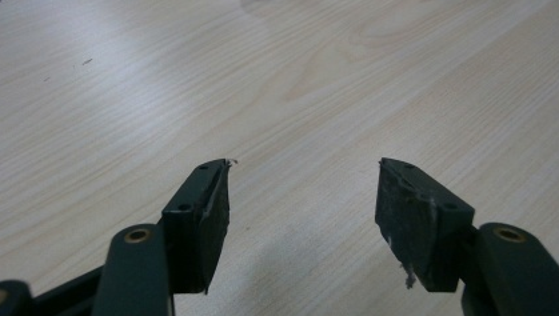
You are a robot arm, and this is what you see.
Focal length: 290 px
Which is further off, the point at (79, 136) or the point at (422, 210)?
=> the point at (79, 136)
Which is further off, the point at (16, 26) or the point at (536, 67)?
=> the point at (16, 26)
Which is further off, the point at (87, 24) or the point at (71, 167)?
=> the point at (87, 24)
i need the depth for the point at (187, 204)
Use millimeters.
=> ~73 millimetres
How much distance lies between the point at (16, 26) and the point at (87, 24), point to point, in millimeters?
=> ~78 millimetres
